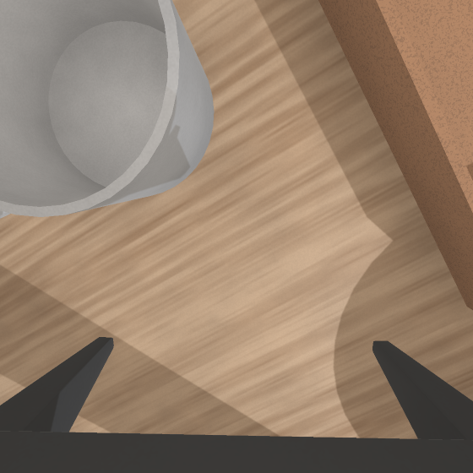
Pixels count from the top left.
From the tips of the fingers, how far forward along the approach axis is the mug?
2.6 in
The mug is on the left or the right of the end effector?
left
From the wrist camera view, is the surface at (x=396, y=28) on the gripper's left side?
no
